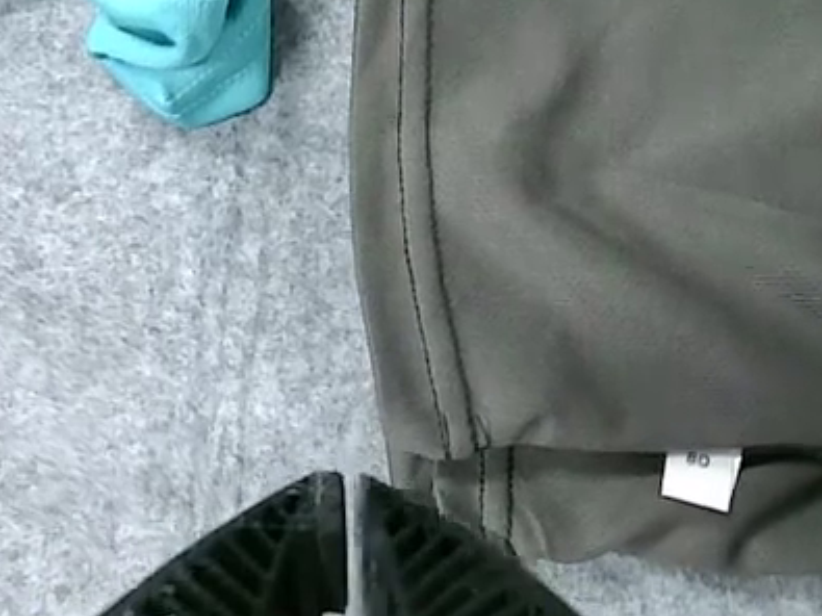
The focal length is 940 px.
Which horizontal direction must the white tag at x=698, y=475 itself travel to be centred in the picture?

Left.

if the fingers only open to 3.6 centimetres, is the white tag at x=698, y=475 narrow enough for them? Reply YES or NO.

YES.

